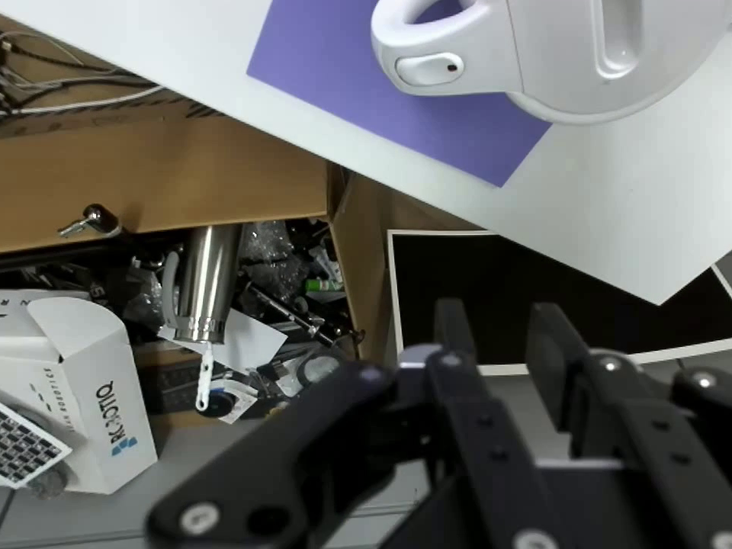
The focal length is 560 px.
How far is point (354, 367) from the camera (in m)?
0.12
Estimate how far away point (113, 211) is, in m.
0.88
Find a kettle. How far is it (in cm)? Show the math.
Pixel: (570, 56)
Opposite edges: (378, 62), (702, 62)
Size in pixels = 702 − 378 = 324 px
True size ≈ 16.5 cm
Depth = focal length × true size ÷ size in pixels = 560 × 16.5 ÷ 324 = 28.5 cm
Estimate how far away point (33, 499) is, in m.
1.15
